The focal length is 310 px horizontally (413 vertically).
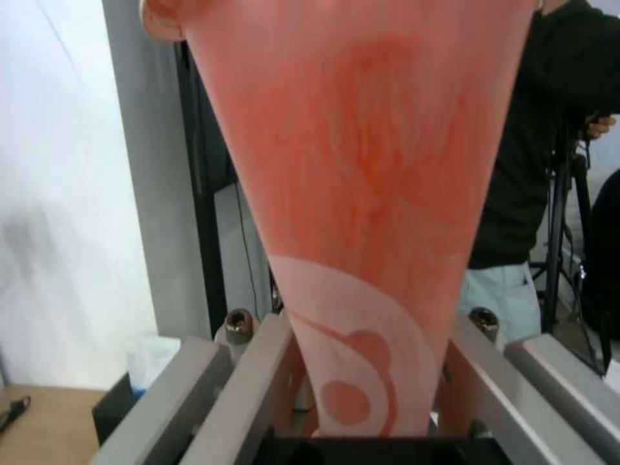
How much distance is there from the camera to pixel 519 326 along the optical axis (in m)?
0.91

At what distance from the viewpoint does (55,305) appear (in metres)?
0.79

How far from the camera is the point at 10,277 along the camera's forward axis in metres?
0.81

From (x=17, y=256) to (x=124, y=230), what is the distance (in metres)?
0.35

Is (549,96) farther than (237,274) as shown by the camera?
No

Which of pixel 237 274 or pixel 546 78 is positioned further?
pixel 237 274

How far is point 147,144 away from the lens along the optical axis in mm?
702

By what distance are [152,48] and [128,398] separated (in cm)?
58.4

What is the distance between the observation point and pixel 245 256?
1122 mm

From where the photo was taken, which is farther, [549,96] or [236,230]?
[236,230]

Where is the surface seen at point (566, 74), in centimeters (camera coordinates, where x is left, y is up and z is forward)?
(-59.2, 28.5, 72.0)

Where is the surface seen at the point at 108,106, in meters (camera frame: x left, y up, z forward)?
(0.414, 0.199, 0.625)

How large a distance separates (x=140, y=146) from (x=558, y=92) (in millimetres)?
973

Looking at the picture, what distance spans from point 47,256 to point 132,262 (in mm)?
251

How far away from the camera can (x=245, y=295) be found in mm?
1120

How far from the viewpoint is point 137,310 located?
736 millimetres

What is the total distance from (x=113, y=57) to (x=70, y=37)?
0.09m

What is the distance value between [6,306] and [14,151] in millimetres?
347

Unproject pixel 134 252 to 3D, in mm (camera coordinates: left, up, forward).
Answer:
(402, -27, 700)

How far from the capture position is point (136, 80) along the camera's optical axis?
0.67m

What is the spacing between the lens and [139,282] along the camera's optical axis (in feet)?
2.35
